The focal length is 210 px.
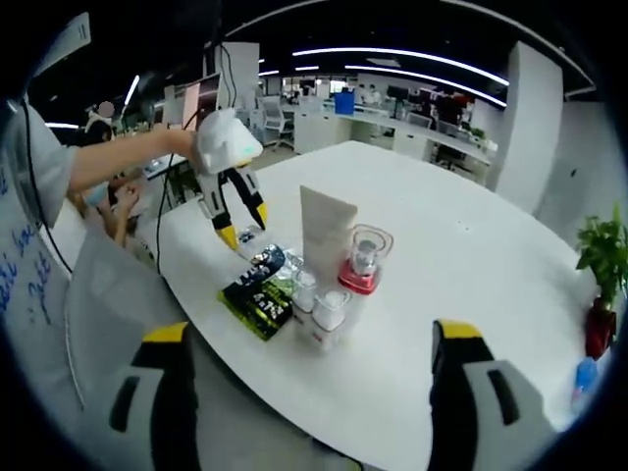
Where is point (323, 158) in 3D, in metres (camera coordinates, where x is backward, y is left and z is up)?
(-0.826, -0.044, 0.317)

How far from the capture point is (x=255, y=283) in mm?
318

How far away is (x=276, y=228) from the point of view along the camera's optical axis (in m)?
0.440

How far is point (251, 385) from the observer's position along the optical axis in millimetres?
193

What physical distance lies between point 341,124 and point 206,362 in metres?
2.902

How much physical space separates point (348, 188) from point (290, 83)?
18.150 ft

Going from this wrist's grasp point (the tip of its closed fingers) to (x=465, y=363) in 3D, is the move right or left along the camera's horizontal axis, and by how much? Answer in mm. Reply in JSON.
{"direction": "right", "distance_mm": 51}

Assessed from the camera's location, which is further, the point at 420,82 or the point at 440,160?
the point at 420,82

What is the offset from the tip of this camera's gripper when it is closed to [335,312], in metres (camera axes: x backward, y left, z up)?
(-0.045, -0.008, -0.014)

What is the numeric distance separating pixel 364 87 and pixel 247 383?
5.600 metres

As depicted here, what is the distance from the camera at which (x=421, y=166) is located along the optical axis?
2.834ft

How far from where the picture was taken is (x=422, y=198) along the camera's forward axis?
587 mm

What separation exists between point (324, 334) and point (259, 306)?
0.423ft

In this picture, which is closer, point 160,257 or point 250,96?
point 160,257

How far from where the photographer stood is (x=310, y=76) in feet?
14.218

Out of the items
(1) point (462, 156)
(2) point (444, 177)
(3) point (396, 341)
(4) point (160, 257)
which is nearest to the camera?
(3) point (396, 341)

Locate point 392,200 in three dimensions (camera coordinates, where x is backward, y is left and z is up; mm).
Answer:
(-560, -231, 97)

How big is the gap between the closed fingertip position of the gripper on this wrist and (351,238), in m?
0.073

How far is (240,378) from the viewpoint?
19.9 centimetres

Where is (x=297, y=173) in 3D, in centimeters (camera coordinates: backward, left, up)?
(-68.5, 5.2, 20.9)

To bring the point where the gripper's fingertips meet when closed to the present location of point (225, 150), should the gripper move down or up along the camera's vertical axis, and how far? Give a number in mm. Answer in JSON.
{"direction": "up", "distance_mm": 150}

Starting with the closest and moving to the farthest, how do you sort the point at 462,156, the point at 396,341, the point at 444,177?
the point at 396,341
the point at 444,177
the point at 462,156

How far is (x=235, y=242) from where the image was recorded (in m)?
0.298

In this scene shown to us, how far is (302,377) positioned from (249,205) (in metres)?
0.267

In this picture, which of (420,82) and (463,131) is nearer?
(463,131)

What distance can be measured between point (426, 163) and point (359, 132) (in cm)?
231.6

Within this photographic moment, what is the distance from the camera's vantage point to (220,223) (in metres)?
0.273
